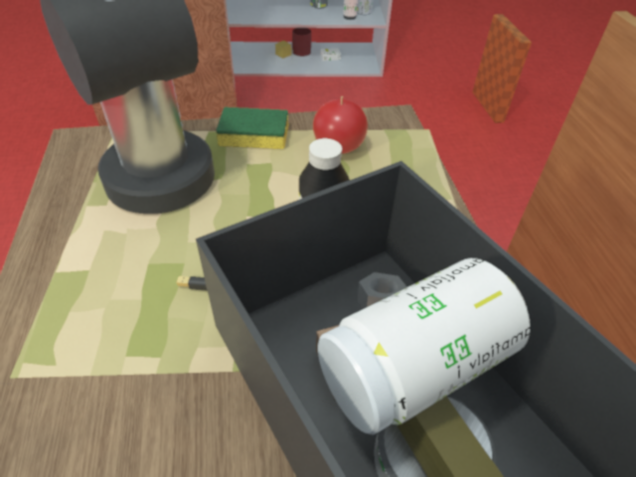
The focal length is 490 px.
The distance from the camera to pixel (431,265) is 18.2 inches.
Of the sponge seen at (252,127) and the jar seen at (422,343), nearest the camera position is the jar.
For pixel (258,101) versus pixel (162,5), closer to the camera is pixel (162,5).
The distance of pixel (258,101) from the sponge seen at (252,127) is about 58.2 inches.
Pixel (257,419) appears at a camera distance of 15.8 inches.
The additional distance from the camera to pixel (285,104), beyond pixel (163,172), is 58.4 inches.
From where the picture was taken, pixel (337,85) is about 84.9 inches away.
The segment joining the jar seen at (422,343) and pixel (163,172) has a length of 15.1 inches.
